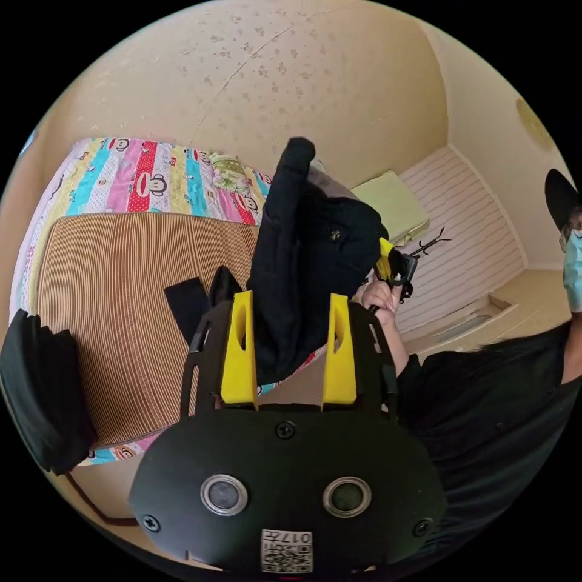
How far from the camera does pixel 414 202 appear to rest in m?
1.63

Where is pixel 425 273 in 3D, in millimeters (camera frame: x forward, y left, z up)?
(1892, -1810, 310)

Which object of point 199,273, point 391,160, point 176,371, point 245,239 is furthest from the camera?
point 391,160

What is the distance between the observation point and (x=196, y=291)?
589 mm

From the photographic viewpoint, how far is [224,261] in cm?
75.1

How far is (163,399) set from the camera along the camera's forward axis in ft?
1.24

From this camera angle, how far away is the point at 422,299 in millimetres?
1968

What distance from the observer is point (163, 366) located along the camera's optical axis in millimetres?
418

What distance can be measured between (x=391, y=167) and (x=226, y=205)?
2.20 metres

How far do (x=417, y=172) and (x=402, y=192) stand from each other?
553 millimetres

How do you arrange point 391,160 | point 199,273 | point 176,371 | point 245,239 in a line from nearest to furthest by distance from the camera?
point 176,371, point 199,273, point 245,239, point 391,160

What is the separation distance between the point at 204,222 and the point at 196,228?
67 mm

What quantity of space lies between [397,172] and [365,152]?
0.80m

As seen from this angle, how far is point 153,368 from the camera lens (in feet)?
1.29

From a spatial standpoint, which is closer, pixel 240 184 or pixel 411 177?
pixel 240 184

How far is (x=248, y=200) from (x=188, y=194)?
44.8 cm

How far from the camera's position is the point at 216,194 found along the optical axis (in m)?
0.88

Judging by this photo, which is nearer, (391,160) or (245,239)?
(245,239)

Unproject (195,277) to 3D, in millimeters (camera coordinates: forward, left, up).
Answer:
(609, 385, 71)

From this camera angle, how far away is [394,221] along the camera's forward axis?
1750 mm

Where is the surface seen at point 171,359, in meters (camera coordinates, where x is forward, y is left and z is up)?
(0.444, 0.391, -0.203)

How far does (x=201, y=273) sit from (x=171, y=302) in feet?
0.60

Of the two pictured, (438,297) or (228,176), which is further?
(438,297)
